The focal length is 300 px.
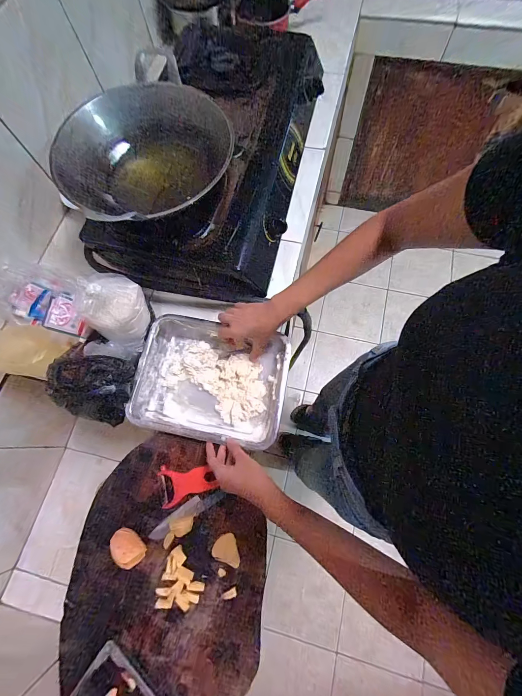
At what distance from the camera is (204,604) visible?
0.46m

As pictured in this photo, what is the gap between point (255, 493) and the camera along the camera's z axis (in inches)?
16.76

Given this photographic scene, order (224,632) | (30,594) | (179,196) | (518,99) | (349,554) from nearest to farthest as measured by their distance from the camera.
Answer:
1. (349,554)
2. (224,632)
3. (179,196)
4. (30,594)
5. (518,99)

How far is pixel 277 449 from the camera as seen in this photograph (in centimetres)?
129.5

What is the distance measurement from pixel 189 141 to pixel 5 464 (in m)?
0.81

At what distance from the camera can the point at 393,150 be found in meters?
1.33

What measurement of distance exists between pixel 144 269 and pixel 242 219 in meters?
0.23

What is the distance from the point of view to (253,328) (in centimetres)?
50.2

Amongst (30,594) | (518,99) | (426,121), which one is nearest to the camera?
(30,594)

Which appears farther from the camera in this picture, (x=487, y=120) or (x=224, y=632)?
(x=487, y=120)

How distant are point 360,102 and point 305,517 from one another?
63.85 inches

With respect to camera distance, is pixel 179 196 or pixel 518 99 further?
pixel 518 99

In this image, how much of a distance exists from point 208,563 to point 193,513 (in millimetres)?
77

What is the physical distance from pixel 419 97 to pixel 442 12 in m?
0.21

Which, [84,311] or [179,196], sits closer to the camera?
[84,311]

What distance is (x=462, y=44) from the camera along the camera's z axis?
943mm

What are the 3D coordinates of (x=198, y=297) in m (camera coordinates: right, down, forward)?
(-0.132, -0.107, 0.622)

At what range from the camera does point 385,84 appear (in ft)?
3.43

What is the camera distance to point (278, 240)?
0.61 meters

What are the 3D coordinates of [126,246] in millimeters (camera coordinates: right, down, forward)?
(-263, -200, 578)

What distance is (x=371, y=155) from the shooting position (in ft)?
4.43

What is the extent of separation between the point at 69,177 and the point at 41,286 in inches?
11.08

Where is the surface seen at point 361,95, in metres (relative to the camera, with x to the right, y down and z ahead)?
(0.431, -1.082, 1.254)
